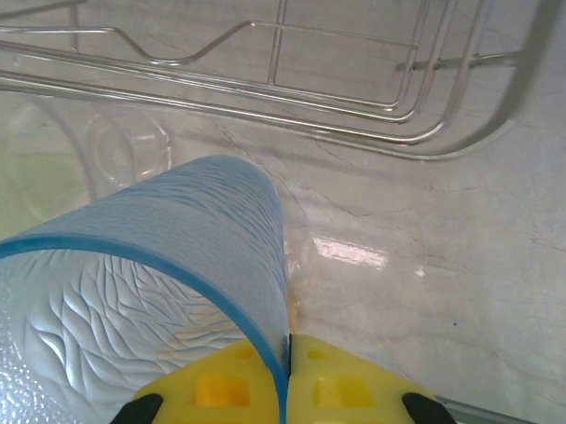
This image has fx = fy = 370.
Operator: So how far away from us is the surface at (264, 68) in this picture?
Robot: Roughly 205 millimetres
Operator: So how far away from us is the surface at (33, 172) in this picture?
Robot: Roughly 252 millimetres
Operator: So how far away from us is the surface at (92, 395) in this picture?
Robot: Roughly 116 millimetres
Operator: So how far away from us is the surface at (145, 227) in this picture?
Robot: Roughly 80 millimetres
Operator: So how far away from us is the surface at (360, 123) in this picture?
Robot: Roughly 205 millimetres
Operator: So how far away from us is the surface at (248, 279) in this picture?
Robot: Roughly 87 millimetres
